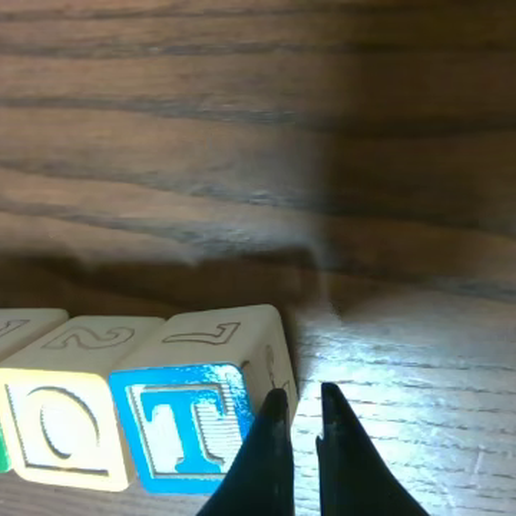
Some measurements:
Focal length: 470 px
Q1. How far in front of the tool tip does the yellow-faced block at 52,392 sit along the approach axis, ignoring sideways offset (cm)? Just the number.
A1. 0.5

Q2. left shift needed to align gripper with the yellow-faced block at 52,392? Answer yes or no.
A2. Yes.

